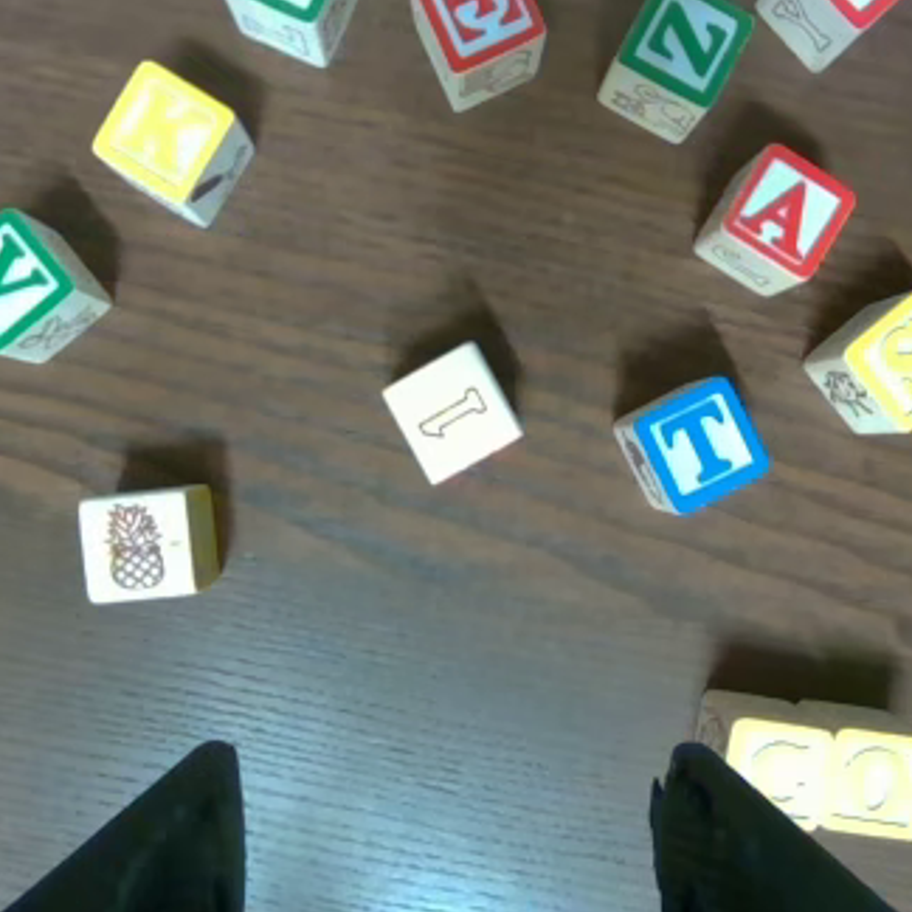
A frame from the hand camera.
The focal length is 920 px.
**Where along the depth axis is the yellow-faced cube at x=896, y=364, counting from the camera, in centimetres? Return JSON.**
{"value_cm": 25.6}

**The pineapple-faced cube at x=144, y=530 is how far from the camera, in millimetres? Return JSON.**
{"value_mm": 255}

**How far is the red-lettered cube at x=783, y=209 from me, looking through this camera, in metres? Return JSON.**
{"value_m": 0.255}

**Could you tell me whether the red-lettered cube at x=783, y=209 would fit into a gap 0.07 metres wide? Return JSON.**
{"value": true}

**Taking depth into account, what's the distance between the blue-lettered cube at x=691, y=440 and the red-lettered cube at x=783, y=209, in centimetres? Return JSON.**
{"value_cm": 6.9}

